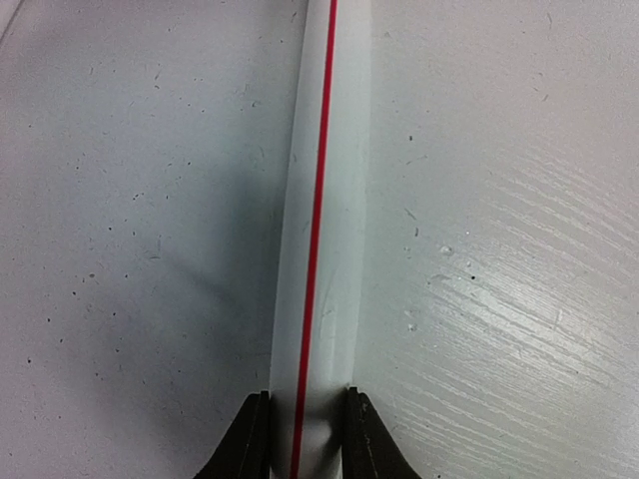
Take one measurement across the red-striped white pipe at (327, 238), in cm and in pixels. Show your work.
True size ≈ 2.7 cm
Edge pixels: (283, 235), (362, 242)
Apparent size = √((362 - 283)² + (242 - 235)²) = 79 px
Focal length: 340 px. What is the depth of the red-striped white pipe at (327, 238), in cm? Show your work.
Distance = focal length · true size / apparent size = 340 · 2.7 / 79 = 11.6 cm
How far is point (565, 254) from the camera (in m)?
0.10
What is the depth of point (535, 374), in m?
0.09
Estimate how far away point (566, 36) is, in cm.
10.3
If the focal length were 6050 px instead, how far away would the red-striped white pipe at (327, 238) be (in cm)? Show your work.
Distance = focal length · true size / apparent size = 6050 · 2.7 / 79 = 206.8 cm
